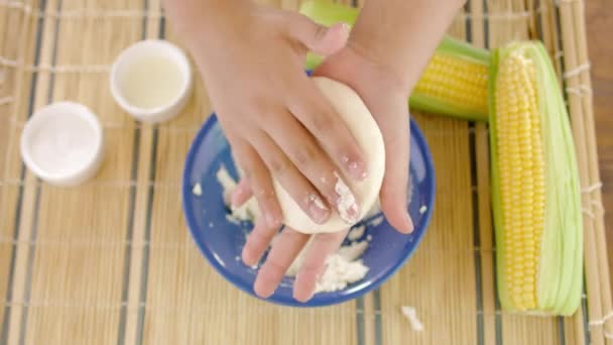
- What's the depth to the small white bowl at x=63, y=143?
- approximately 68.7 centimeters
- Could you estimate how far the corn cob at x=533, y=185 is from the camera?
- approximately 63.3 centimeters
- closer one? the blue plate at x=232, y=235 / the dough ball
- the dough ball
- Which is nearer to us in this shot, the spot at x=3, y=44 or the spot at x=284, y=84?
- the spot at x=284, y=84
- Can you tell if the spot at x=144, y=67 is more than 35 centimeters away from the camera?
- yes
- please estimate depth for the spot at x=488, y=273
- approximately 67.2 centimeters
